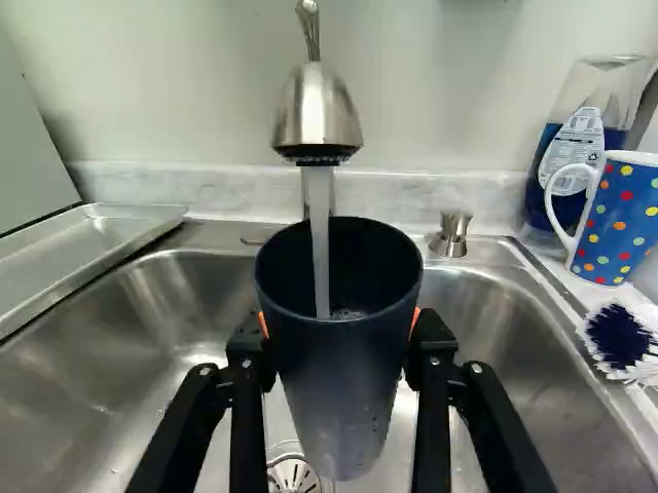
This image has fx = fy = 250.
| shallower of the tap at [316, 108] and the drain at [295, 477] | The tap |
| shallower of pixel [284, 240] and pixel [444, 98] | Pixel [284, 240] |
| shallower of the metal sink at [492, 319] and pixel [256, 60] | The metal sink at [492, 319] |
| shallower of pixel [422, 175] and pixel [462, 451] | Pixel [462, 451] |
